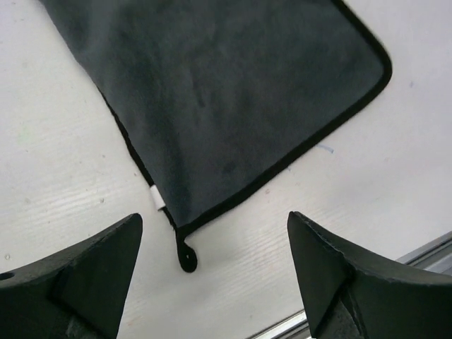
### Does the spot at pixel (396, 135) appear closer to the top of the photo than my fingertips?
Yes.

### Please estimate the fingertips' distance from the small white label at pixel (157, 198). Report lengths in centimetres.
11.9cm from the fingertips.

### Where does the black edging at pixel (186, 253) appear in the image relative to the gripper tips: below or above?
In the image, the black edging at pixel (186, 253) is below the gripper tips.

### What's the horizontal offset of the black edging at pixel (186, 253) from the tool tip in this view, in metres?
From here, 0.032m to the left.

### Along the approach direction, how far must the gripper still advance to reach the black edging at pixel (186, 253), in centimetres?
3.0cm or so.

